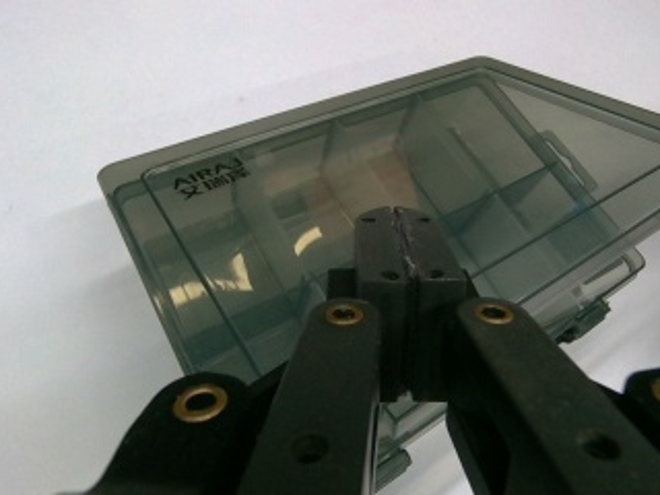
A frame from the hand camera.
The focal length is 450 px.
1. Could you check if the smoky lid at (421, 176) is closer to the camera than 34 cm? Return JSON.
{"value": true}
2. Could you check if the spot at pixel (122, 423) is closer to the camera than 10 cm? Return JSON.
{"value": false}
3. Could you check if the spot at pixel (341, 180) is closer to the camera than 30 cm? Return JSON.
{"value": true}
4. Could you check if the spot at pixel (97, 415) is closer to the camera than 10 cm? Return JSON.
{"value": false}
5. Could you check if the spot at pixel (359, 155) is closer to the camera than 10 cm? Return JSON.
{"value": false}
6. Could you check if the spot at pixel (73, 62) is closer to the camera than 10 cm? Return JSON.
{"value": false}
